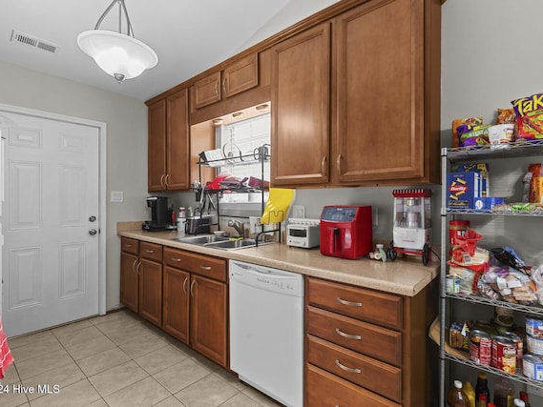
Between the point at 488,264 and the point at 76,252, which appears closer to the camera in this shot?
the point at 488,264

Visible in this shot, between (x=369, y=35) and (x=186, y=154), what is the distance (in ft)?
6.75

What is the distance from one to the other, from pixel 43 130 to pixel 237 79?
77.3 inches

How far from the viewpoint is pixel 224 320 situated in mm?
2038

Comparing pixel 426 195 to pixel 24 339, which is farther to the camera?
pixel 24 339

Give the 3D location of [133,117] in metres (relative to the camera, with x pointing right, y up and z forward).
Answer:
(-1.63, 1.02, 3.50)

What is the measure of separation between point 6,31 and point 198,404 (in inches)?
121

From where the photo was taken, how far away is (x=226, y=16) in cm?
245

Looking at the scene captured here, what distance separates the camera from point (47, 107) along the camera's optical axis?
9.46ft

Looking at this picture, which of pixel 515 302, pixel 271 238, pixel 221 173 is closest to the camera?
pixel 515 302

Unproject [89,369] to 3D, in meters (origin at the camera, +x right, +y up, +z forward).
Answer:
(-1.35, -1.23, 2.21)

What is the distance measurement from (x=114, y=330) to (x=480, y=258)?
310cm

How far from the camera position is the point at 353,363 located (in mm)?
1394

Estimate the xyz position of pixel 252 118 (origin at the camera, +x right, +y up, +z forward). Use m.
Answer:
(-0.18, 0.82, 2.83)

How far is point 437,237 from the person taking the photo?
172 centimetres

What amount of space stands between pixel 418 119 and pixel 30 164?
327 cm

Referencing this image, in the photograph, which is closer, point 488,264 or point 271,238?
point 488,264

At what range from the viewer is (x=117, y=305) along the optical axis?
11.1ft

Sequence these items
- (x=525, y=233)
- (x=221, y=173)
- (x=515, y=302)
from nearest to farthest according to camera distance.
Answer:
(x=515, y=302)
(x=525, y=233)
(x=221, y=173)

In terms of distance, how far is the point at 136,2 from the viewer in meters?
2.19

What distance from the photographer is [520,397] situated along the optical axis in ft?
4.28

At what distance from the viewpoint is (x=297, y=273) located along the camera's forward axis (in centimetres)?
162

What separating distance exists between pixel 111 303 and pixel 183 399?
6.34 feet
